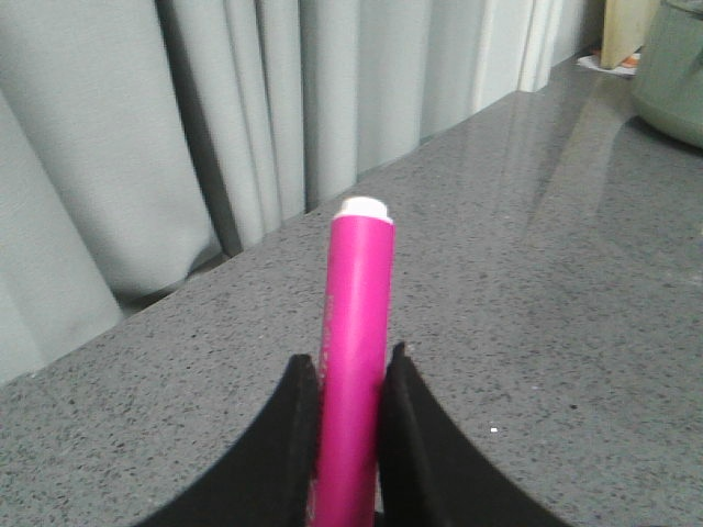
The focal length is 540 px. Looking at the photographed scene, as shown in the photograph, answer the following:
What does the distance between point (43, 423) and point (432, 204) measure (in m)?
0.333

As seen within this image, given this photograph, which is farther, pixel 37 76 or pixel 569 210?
pixel 569 210

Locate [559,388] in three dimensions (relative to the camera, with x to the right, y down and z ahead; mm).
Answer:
(120, 85, 316)

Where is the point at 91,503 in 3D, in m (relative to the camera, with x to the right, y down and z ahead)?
(-0.120, 0.120, 0.251)

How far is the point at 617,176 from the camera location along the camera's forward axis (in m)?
0.539

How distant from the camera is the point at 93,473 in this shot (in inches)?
10.38

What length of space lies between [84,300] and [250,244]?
5.84 inches

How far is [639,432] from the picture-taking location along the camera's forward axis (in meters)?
0.292

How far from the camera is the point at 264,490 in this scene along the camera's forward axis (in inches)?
2.64

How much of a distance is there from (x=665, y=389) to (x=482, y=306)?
11.5 centimetres

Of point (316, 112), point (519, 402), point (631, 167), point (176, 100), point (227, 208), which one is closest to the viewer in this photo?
point (519, 402)

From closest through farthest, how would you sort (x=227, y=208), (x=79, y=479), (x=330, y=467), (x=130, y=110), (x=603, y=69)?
(x=330, y=467) → (x=79, y=479) → (x=130, y=110) → (x=227, y=208) → (x=603, y=69)

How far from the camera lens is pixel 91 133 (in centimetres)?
32.9

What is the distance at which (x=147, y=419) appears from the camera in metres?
0.290

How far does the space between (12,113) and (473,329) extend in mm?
287

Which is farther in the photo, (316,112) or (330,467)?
(316,112)

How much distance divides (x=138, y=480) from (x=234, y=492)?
9.03 inches

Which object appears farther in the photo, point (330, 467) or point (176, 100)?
point (176, 100)

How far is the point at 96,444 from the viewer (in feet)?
0.908

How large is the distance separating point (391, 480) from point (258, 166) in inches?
14.05

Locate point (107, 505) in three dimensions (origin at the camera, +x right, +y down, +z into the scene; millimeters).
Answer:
(-112, 121, 250)

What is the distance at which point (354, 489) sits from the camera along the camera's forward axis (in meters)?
0.101

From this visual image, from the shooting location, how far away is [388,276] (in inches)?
4.70
